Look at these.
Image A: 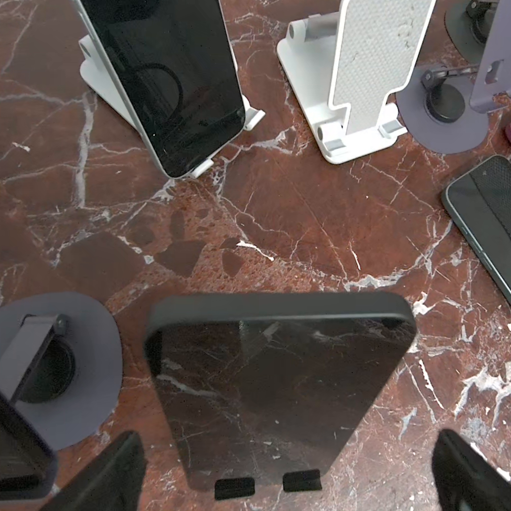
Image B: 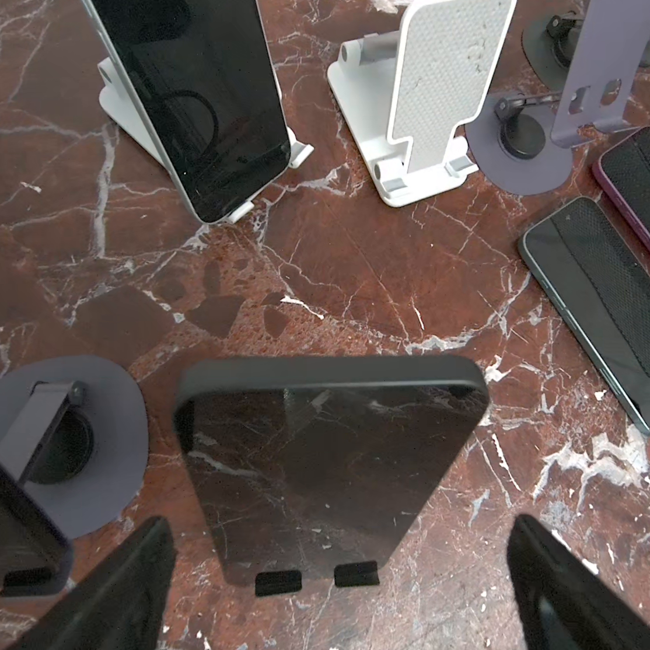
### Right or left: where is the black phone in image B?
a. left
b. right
a

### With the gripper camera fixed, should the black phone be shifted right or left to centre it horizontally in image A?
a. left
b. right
b

